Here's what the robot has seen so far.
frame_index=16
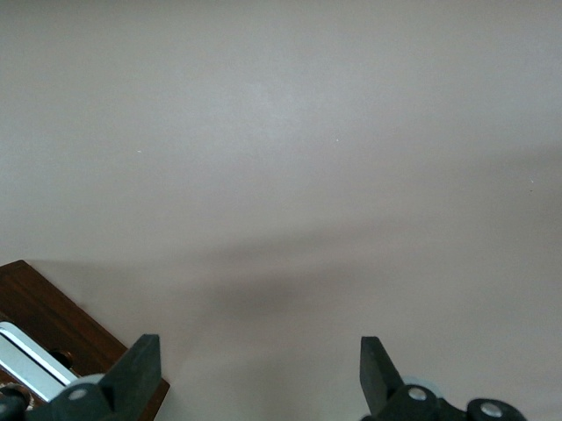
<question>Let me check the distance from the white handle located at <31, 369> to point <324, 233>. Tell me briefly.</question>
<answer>About 0.472 m.</answer>
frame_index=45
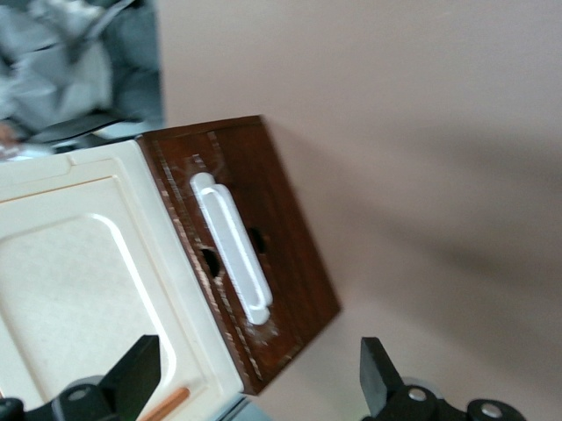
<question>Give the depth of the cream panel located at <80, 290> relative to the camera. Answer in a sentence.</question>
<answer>That's 0.337 m.</answer>
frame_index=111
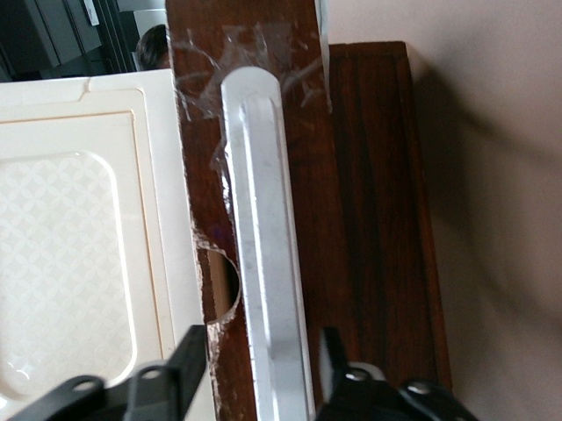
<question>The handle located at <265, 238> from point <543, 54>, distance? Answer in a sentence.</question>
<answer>That's roughly 0.169 m.</answer>
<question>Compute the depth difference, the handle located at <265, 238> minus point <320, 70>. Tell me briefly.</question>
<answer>Estimated -0.035 m.</answer>
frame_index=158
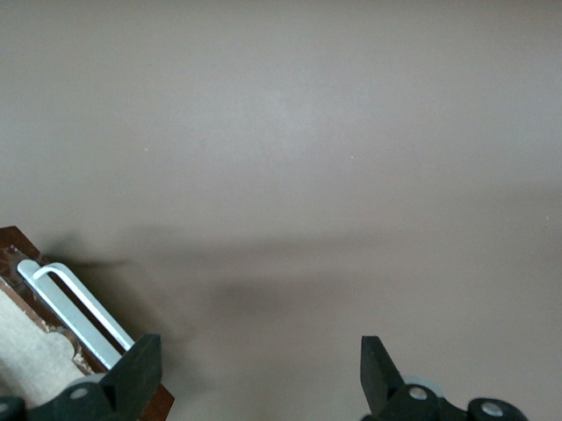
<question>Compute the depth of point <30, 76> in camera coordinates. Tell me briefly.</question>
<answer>Approximately 0.525 m.</answer>
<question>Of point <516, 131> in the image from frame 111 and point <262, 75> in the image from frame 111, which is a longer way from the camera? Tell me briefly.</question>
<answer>Probably point <516, 131> in the image from frame 111.</answer>
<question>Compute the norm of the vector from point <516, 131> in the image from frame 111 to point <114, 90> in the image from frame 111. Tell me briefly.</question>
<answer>Estimated: 0.307 m.</answer>
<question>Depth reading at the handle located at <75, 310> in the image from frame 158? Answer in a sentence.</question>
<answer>I'd say 0.406 m.</answer>
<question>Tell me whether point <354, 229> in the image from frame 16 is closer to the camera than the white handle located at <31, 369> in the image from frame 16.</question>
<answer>No.</answer>
